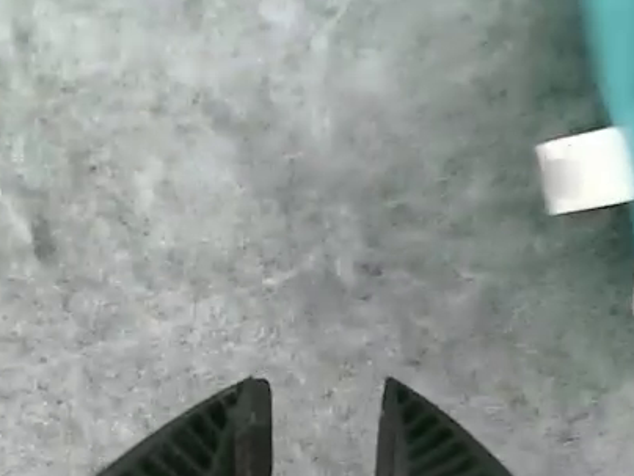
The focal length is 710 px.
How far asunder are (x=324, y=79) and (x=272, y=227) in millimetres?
30

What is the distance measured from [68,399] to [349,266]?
0.065m

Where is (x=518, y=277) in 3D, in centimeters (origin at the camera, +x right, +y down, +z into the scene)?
(4.1, 0.8, 14.6)

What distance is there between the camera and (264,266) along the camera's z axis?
0.143 m

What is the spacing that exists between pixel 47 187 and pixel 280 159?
0.149 feet

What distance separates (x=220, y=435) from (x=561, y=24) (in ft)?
0.320

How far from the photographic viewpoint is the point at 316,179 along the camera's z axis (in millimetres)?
141

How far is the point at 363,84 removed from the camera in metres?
0.138

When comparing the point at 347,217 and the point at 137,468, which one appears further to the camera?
the point at 347,217

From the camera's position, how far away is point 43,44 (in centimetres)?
13.4

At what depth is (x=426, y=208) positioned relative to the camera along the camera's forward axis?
143 millimetres

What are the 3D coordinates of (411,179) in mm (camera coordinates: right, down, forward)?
(19, -11, 142)

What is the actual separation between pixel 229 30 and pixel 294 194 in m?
0.033

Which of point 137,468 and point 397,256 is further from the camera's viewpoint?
point 397,256

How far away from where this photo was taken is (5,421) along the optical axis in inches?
5.78

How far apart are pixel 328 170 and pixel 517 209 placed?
0.126 ft

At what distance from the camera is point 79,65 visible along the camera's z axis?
13.5cm

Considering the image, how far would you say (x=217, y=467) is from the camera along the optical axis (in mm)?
105

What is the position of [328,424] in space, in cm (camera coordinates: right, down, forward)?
(0.3, 4.0, 15.0)

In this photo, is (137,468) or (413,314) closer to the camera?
(137,468)

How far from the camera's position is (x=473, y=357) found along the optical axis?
0.149 m
